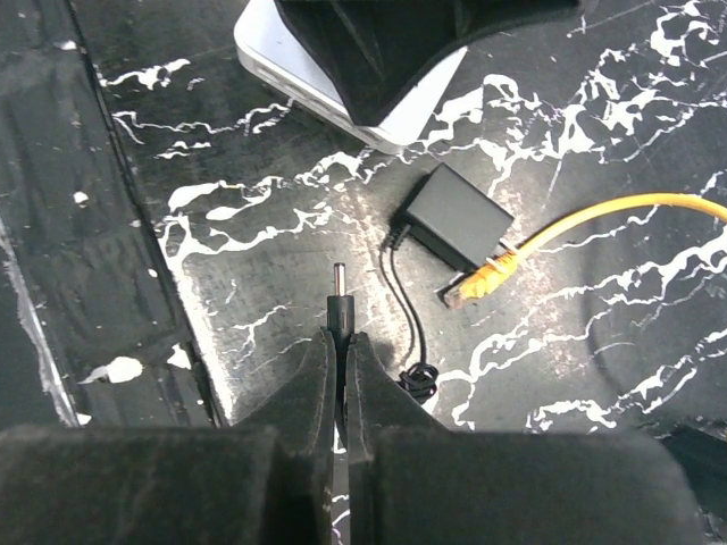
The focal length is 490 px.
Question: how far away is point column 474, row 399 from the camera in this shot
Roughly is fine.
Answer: about 28 cm

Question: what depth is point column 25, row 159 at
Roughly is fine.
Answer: about 24 cm

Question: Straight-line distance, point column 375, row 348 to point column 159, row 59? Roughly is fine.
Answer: about 19 cm

